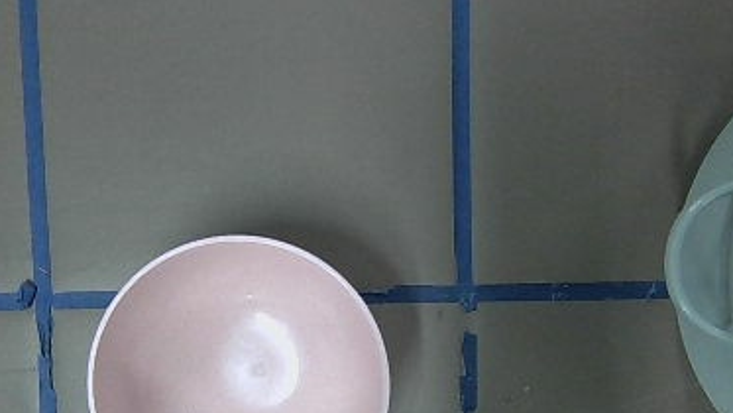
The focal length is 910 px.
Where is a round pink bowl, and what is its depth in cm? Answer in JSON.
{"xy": [240, 384], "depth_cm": 51.2}
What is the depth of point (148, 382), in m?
0.495
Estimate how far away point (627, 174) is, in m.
0.509
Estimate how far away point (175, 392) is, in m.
0.507
